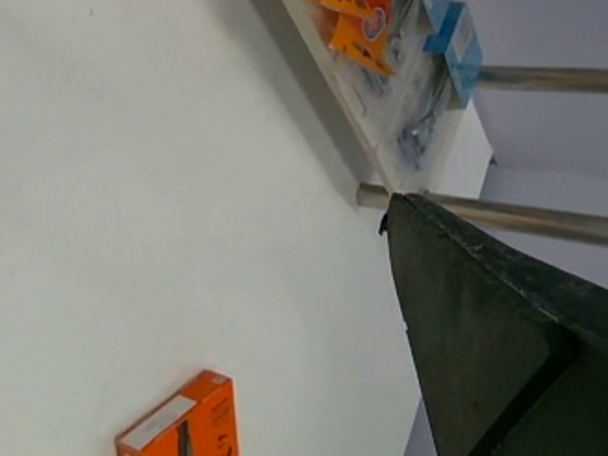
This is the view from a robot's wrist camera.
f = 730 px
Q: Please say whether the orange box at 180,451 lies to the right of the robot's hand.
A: no
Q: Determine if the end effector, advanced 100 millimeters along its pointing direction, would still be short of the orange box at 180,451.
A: no
